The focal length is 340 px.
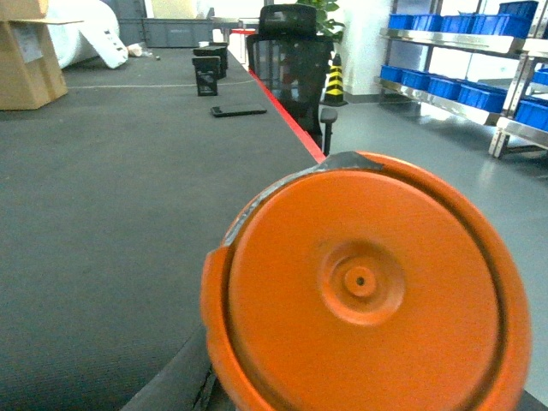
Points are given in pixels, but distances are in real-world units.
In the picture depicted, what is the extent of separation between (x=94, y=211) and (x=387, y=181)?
58.4 centimetres

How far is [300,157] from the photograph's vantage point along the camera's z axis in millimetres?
782

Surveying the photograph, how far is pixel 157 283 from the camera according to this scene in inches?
16.41

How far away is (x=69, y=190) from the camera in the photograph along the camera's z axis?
625mm

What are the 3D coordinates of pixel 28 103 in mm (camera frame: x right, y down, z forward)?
(-797, -348, 1082)

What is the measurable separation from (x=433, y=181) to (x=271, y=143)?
0.800 metres

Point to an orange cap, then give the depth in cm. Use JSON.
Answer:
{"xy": [364, 295], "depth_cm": 7.6}

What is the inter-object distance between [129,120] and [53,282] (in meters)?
0.723

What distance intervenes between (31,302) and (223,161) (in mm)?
457

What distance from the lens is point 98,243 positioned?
0.483 meters

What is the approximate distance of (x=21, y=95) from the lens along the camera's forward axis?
3.495ft

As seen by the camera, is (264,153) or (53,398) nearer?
(53,398)

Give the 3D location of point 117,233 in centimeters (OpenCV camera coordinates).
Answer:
(-24.0, 3.0, 50.6)

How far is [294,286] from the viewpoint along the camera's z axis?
0.078 metres

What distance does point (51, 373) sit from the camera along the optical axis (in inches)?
12.64

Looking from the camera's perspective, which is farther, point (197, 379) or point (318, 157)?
point (318, 157)

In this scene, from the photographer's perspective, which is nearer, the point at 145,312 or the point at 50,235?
the point at 145,312

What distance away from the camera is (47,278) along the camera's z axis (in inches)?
16.52
